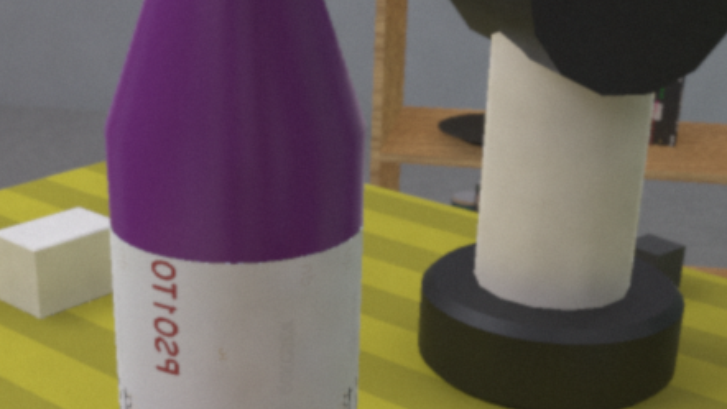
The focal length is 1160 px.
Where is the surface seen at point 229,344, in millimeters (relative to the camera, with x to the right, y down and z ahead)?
(-30, 31, 252)

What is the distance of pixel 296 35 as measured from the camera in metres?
0.244

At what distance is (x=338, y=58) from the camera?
0.256 metres

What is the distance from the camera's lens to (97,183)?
667 millimetres

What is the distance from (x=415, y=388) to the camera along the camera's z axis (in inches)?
17.27

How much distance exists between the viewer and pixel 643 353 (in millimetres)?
419

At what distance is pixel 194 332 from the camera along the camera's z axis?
0.825 ft

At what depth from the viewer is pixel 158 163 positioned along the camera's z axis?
242mm

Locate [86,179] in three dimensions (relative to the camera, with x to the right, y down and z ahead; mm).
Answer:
(-163, -15, 673)

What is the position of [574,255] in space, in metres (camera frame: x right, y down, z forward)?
(0.076, 0.019, 0.420)

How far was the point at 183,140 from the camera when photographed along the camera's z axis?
0.239 m

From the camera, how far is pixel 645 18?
15.11 inches
